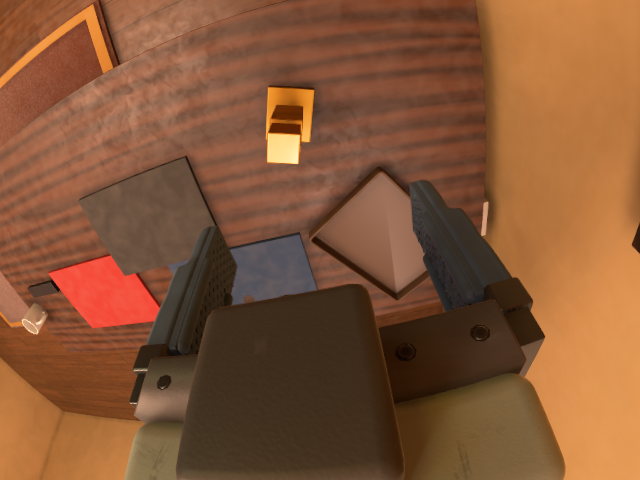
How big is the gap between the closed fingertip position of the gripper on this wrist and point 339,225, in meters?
0.610

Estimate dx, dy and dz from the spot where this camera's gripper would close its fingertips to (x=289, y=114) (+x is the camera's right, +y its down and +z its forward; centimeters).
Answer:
(-4.7, -19.3, 32.2)

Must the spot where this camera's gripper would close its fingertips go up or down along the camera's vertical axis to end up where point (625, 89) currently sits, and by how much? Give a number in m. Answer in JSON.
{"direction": "up", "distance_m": 0.209}

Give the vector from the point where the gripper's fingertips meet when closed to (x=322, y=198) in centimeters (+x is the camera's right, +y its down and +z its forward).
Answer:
(0.7, -8.8, 56.9)

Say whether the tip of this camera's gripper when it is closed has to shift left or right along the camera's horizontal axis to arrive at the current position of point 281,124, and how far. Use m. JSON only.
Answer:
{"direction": "left", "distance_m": 0.055}

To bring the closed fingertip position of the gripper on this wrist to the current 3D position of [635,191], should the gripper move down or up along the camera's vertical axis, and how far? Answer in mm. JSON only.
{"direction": "up", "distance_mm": 66}

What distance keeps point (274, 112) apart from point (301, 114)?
44 mm

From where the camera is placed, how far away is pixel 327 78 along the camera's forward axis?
571 millimetres

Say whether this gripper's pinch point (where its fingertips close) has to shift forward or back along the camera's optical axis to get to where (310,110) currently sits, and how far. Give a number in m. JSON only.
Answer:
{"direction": "forward", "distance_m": 0.426}

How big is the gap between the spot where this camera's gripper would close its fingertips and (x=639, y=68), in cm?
49.1

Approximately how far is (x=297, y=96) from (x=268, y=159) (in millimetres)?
215

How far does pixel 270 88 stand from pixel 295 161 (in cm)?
22.4

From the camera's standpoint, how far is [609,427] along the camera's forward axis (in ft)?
1.193

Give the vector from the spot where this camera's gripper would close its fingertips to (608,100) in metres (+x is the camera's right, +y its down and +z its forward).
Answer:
(0.443, -0.207, 0.155)

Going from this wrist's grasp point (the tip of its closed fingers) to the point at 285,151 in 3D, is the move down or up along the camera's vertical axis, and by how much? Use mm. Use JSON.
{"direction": "up", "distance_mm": 114}

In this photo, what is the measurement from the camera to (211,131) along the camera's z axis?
2.031ft

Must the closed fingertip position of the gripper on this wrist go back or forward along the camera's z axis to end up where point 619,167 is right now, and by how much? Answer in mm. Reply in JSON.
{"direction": "forward", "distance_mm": 174}

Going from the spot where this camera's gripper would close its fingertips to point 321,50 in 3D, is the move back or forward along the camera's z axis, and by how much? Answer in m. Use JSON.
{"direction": "forward", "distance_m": 0.379}

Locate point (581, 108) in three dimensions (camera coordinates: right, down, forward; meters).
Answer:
(0.446, -0.224, 0.384)

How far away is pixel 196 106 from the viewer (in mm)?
584
